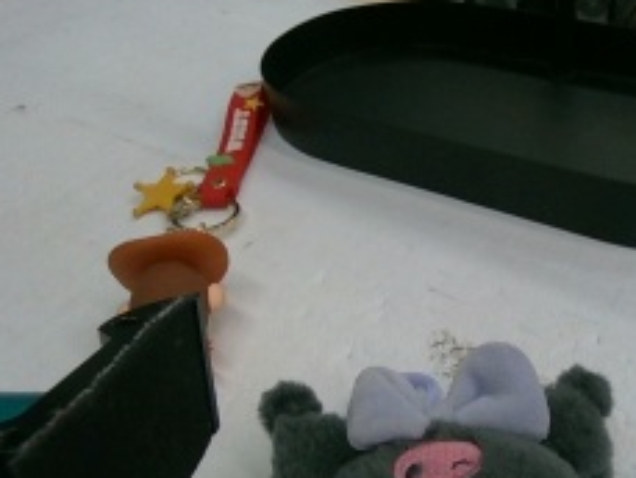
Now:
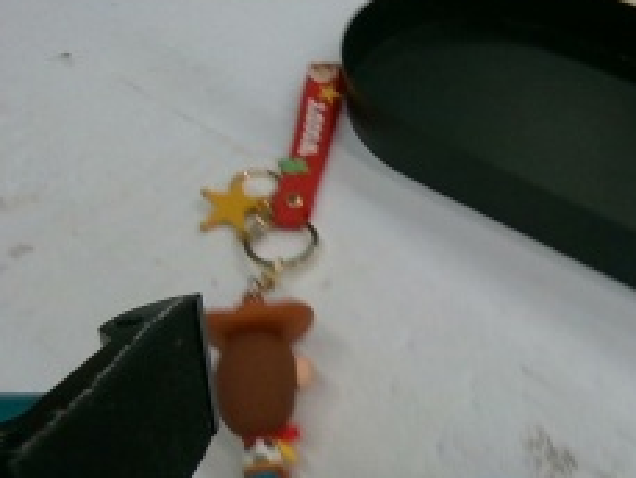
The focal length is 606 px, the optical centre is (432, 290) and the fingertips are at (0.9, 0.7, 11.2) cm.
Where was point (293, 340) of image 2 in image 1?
[211, 279]
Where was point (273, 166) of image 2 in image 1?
[202, 163]
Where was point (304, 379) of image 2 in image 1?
[215, 303]
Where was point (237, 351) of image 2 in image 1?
[148, 282]
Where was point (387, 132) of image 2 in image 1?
[308, 128]
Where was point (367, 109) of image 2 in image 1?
[290, 110]
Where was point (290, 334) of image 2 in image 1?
[206, 269]
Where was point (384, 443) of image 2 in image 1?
[296, 356]
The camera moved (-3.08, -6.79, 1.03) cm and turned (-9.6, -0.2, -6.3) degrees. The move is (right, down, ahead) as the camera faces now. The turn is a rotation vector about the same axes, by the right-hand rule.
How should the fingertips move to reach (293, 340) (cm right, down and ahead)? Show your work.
Match in image 1: (211, 279)
Lens distortion: small
Without the rotation = (211, 279) rotated by (9.6, 0.2, 6.3) degrees = (217, 152)
Parallax in y = 152 - 340 = -188 px
Pixels from centre = 152 - 290 = -138 px
Depth = (focal length · move down - pixels from centre · move ahead) / parallax = (606 · (-6.79) - (-138) · 1.03) / (-188) = (-4114.74 - (-142.14)) / (-188) = -3972.6 / (-188) = 21.1 cm
Right of the camera = (x - centre x) · depth / focal length = (293 - 432) · 21.1 / 606 = -4.8 cm
Down from the camera = (y - centre y) · depth / focal length = (340 - 290) · 21.1 / 606 = 1.7 cm
From the fingertips = (right, down, depth) - fingertips = (-4.8, 1.7, 21.1) - (0.9, 0.7, 11.2) = (-5.7, 1.0, 9.9) cm
Is that point where the fingertips would close? no
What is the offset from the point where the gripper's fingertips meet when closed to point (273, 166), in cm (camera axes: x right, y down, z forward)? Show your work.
Match in image 1: (202, 163)
Lens distortion: small
Without the rotation = (202, 163) rotated by (9.6, 0.2, 6.3) degrees = (214, 26)
Parallax in y = 26 - 166 = -140 px
Pixels from centre = 26 - 290 = -264 px
Depth = (focal length · move down - pixels from centre · move ahead) / parallax = (606 · (-6.79) - (-264) · 1.03) / (-140) = (-4114.74 - (-271.92)) / (-140) = -3842.82 / (-140) = 27.4 cm
Right of the camera = (x - centre x) · depth / focal length = (273 - 432) · 27.4 / 606 = -7.2 cm
Down from the camera = (y - centre y) · depth / focal length = (166 - 290) · 27.4 / 606 = -5.6 cm
From the fingertips = (right, down, depth) - fingertips = (-7.2, -5.6, 27.4) - (0.9, 0.7, 11.2) = (-8.1, -6.3, 16.2) cm
Is that point where the fingertips would close? no
